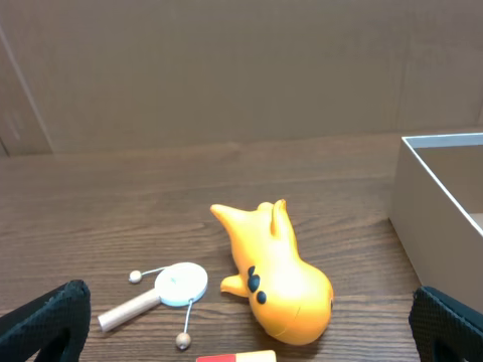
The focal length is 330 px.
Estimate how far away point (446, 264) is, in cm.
24.8
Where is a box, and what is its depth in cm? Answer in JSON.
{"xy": [479, 180], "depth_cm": 35.0}
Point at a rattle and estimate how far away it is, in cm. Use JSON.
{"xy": [182, 280], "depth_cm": 31.2}
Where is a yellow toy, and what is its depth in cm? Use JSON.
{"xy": [285, 286], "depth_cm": 23.6}
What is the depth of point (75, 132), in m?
0.612
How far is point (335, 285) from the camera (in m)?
0.307
